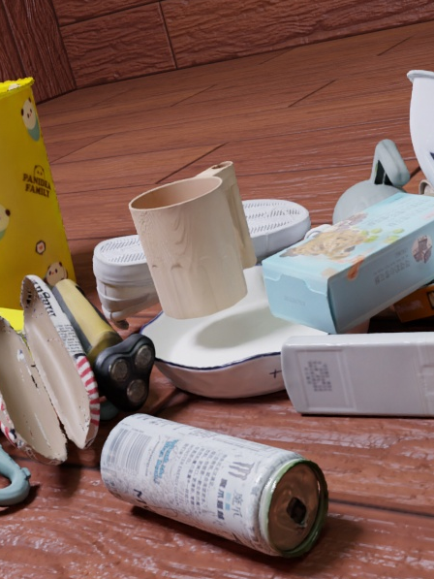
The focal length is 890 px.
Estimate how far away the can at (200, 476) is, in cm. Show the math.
Edges: (105, 441), (323, 521)
True size: about 14.2 cm
Apparent size = sqrt((323 - 105)^2 + (521 - 441)^2) = 232 px
Distance = focal length * true size / apparent size = 890 * 14.2 / 232 = 54.5 cm
